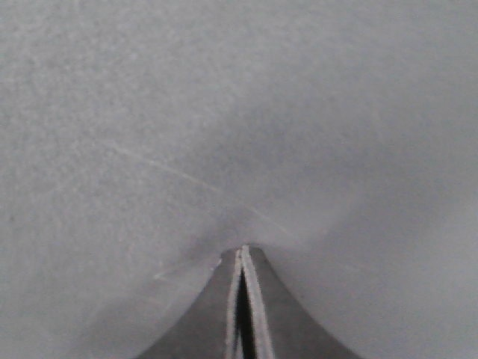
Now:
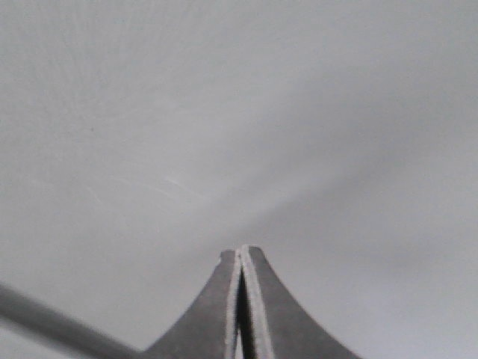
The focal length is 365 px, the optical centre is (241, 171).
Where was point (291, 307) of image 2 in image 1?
on the gripper
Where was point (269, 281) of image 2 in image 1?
on the gripper
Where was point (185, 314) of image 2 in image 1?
on the gripper
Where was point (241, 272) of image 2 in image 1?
on the gripper
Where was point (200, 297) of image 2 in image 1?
on the gripper
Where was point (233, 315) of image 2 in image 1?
on the gripper
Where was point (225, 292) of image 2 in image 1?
on the gripper
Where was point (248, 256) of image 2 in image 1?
on the gripper
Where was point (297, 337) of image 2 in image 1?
on the gripper
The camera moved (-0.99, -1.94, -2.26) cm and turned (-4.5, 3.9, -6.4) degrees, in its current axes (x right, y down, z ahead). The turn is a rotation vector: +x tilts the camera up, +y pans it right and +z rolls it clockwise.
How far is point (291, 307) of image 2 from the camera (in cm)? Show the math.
Match in image 1: it moves with the camera, so can't triangulate
Estimated depth: about 7.8 cm
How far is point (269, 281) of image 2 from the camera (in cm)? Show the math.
Match in image 1: it moves with the camera, so can't triangulate
Estimated depth: about 9.0 cm
